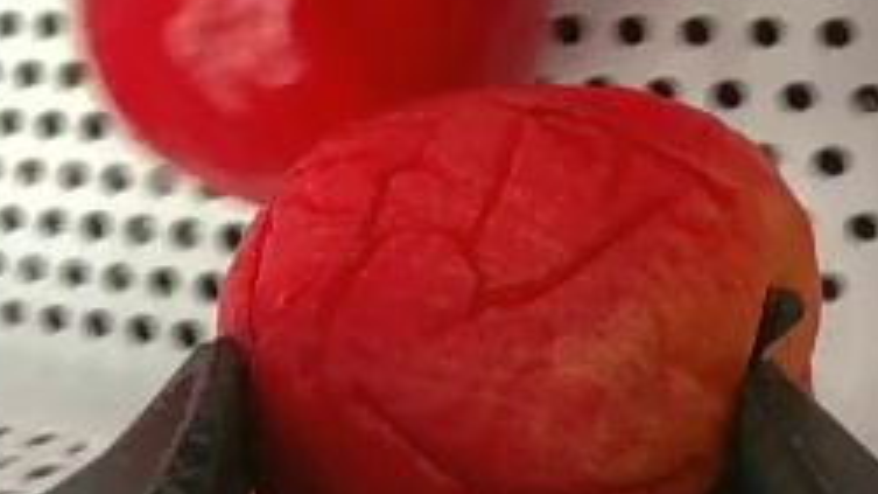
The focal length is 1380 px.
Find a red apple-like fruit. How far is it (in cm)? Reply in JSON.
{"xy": [515, 373], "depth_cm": 12.4}
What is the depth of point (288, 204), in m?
0.140
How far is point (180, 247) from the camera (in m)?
0.285
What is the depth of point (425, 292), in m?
0.128
